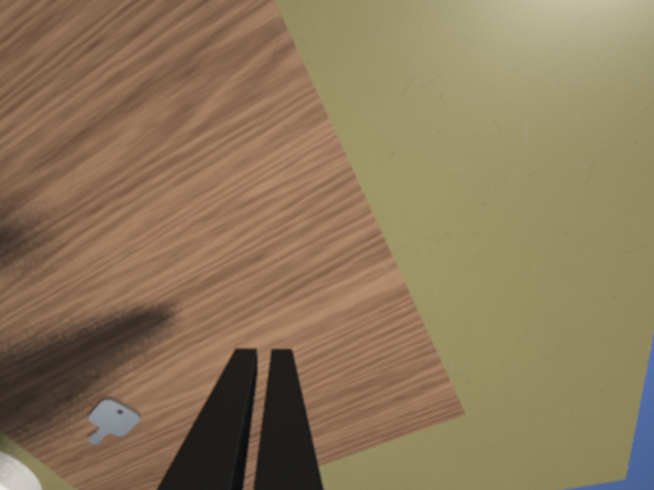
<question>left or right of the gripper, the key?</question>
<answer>The key? left.</answer>
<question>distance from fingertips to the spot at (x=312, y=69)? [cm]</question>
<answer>12.0 cm.</answer>
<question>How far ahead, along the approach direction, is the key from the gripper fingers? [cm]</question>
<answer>Roughly 7.6 cm.</answer>
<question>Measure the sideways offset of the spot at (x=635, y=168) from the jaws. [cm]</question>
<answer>16.7 cm to the right or so.</answer>
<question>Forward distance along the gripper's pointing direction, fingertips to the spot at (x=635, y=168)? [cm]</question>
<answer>8.7 cm more.</answer>
